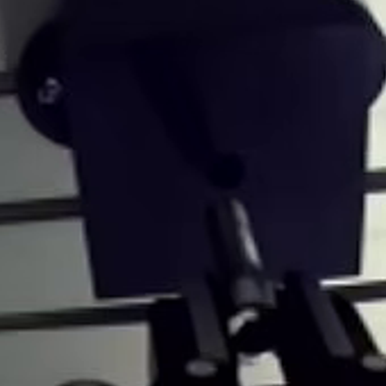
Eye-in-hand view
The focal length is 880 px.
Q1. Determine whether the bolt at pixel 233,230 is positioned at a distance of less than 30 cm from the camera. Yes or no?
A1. Yes

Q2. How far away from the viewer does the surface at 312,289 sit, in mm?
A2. Approximately 169 mm

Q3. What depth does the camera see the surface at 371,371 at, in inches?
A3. Approximately 5.4 in

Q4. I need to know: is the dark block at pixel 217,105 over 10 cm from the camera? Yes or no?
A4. Yes

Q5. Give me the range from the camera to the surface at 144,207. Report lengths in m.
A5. Approximately 0.223 m

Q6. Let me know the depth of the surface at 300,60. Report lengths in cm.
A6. Approximately 20.6 cm

